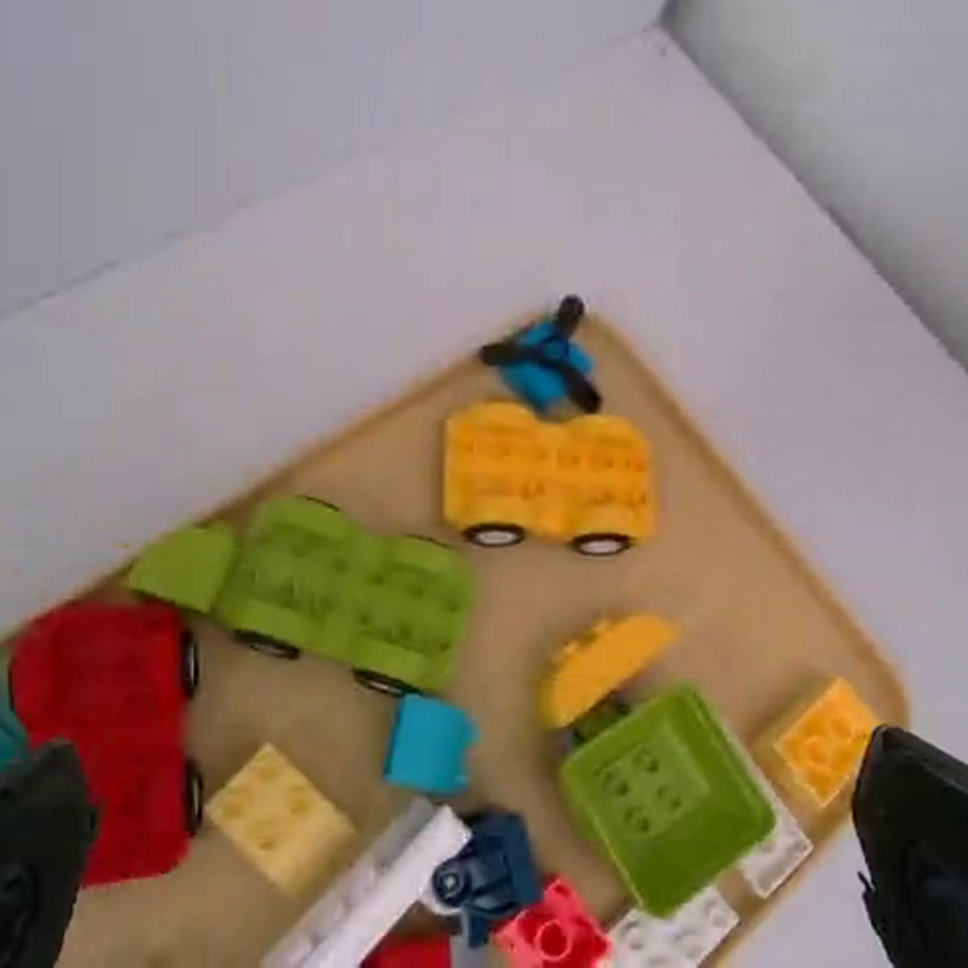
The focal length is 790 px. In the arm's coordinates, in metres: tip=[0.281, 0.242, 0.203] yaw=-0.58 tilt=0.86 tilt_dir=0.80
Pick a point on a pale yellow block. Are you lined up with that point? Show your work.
Pale yellow block: pixel (281, 815)
Where the gripper would land if lowered vertically: (348, 802)
Gap right in the image ≈ -0.026 m
Gap up in the image ≈ -0.005 m
Image right, in the arm's axes = (cos(yaw), sin(yaw)) = (cos(-0.58), sin(-0.58)) = (0.836, -0.548)
Image up, in the arm's axes = (-sin(yaw), cos(yaw)) = (0.548, 0.836)
Move = gap right × image right + gap up × image up = -0.026 × (0.836, -0.548) + (-0.005) × (0.548, 0.836) = (-0.024, 0.010) m
Goal = tip + move = (0.281, 0.242) + (-0.024, 0.010) = (0.257, 0.252) m
Length of the move = √((-0.024)² + 0.010²) = 0.026 m
Lined up (within 0.02 m)? 0.026 ≥ 0.02, so no
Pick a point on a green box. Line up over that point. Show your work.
Green box: pixel (668, 801)
Where the gripper would land if lowered vertically: (348, 802)
Gap right in the image ≈ 0.125 m
Gap up in the image ≈ -0.001 m
Image right, in the arm's axes = (cos(yaw), sin(yaw)) = (cos(-0.58), sin(-0.58)) = (0.836, -0.548)
Image up, in the arm's axes = (-sin(yaw), cos(yaw)) = (0.548, 0.836)
Move = gap right × image right + gap up × image up = 0.125 × (0.836, -0.548) + (-0.001) × (0.548, 0.836) = (0.104, -0.069) m
Goal = tip + move = (0.281, 0.242) + (0.104, -0.069) = (0.385, 0.173) m
Length of the move = √(0.104² + (-0.069)²) = 0.125 m
Lined up before the move (within 0.02 m)? 0.125 ≥ 0.02, so no
